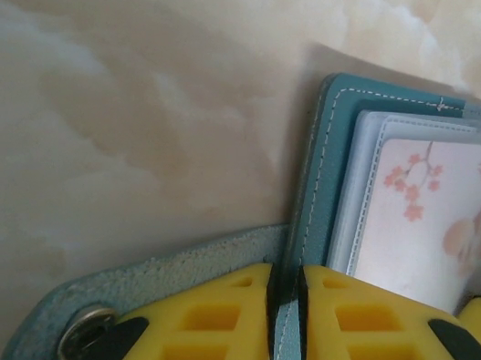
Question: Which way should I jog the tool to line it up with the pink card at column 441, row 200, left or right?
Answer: right

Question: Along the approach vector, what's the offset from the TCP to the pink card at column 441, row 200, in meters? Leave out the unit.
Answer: 0.019

